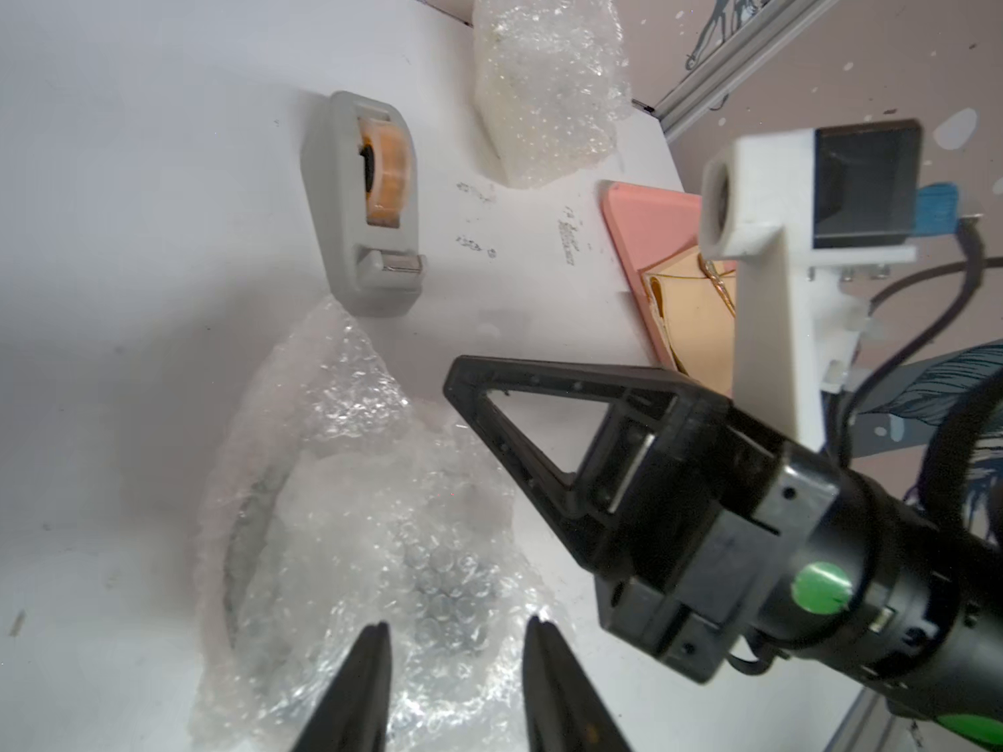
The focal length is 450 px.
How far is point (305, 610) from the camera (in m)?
0.138
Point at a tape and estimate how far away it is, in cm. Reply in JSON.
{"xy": [390, 164], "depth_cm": 24.6}
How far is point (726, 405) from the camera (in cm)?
13.3
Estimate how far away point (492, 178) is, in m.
0.390
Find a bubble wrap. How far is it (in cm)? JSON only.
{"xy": [554, 89], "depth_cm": 34.6}
